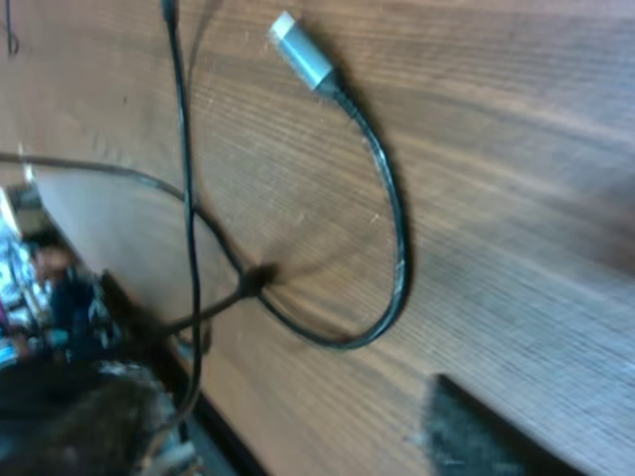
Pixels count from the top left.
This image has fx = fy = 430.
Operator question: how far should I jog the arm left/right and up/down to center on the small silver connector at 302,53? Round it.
right 0.00 m and up 0.07 m

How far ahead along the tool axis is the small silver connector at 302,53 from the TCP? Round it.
approximately 0.08 m

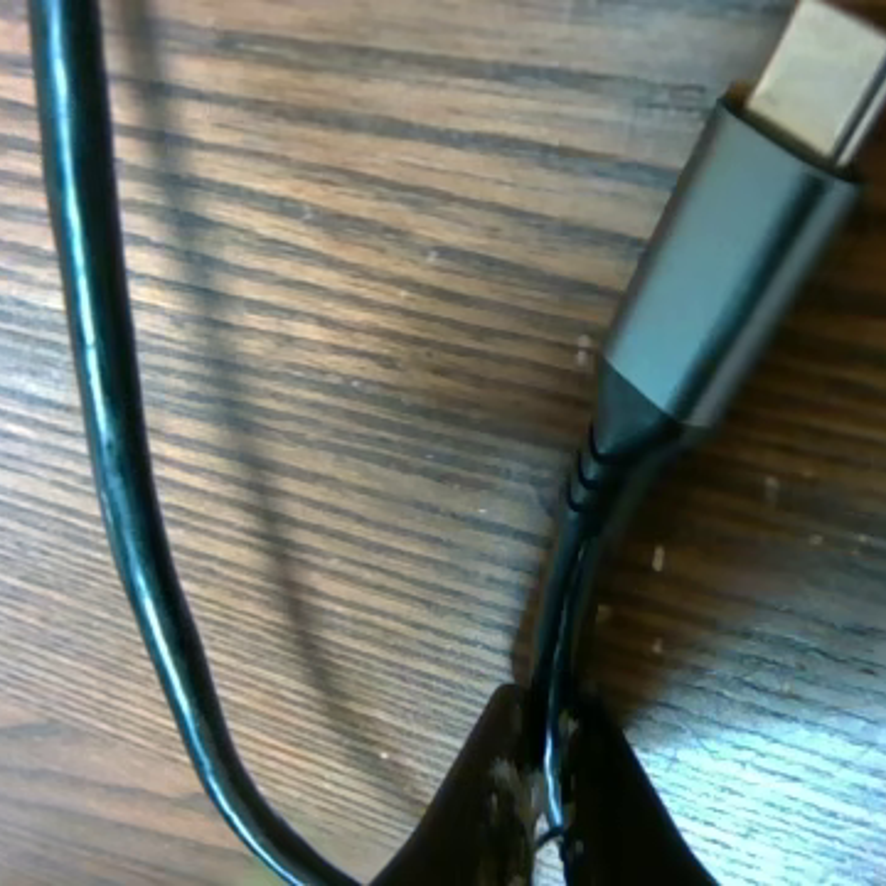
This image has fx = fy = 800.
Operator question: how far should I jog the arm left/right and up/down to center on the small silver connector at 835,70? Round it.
right 0.02 m and up 0.07 m

